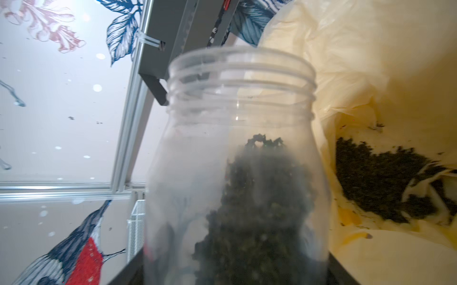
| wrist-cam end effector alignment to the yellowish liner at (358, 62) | 16.9 centimeters right / 7.8 centimeters up |
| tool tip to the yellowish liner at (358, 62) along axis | 16.4 centimeters |
